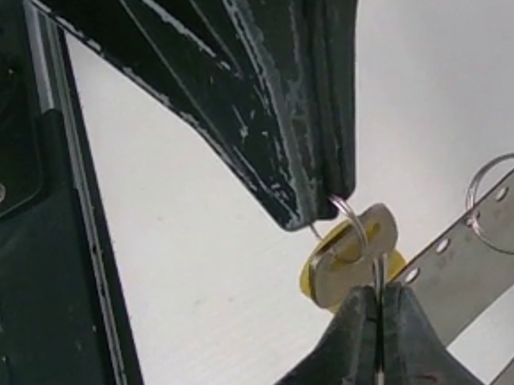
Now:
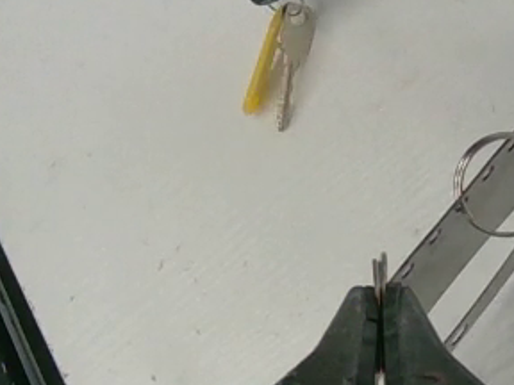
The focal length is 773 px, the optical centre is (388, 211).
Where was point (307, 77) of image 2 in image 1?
hidden
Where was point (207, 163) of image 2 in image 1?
hidden
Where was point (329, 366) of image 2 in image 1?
on the gripper
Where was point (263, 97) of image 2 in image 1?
hidden
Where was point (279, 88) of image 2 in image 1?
hidden
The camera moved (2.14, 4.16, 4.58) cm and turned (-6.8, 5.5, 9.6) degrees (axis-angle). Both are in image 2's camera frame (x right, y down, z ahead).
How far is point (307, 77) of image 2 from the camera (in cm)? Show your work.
Match in image 1: hidden, so can't triangulate
Depth by eye ≈ 33.4 cm
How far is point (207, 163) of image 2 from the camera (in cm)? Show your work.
Match in image 1: hidden, so can't triangulate
Depth by eye ≈ 34.4 cm
